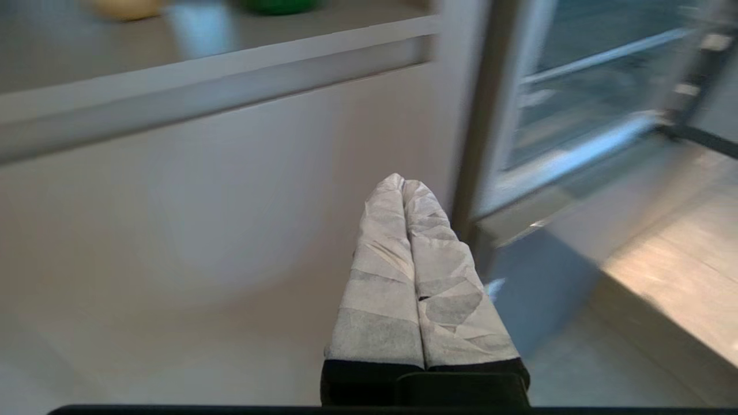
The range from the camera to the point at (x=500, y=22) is 39.5 centimetres.
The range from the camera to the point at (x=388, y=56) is 39.8 centimetres.
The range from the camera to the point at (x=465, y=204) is 57.7 centimetres.
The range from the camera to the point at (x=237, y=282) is 60.2 centimetres.
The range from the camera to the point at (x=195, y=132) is 41.7 centimetres.
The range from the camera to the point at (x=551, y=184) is 58.9 centimetres.
